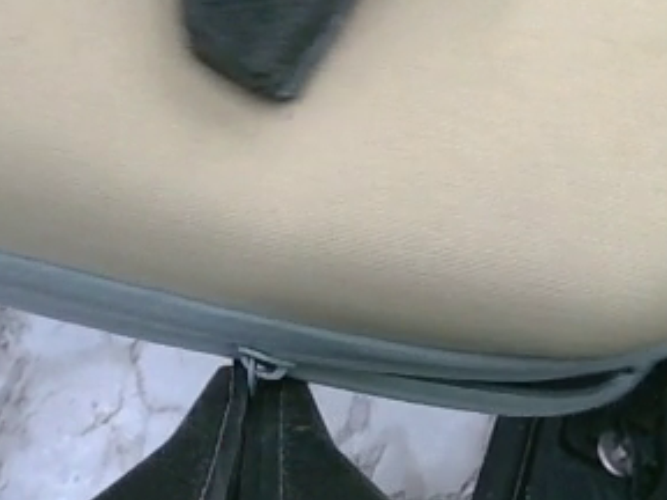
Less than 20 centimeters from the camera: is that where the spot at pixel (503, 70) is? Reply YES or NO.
YES
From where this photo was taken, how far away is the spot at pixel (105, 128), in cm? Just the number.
10.7
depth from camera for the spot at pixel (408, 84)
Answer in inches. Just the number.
4.4
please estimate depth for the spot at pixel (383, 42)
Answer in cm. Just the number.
11.3
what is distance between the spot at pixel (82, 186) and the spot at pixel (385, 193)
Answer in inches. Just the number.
1.4
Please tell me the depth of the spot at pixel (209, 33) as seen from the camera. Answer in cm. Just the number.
10.5
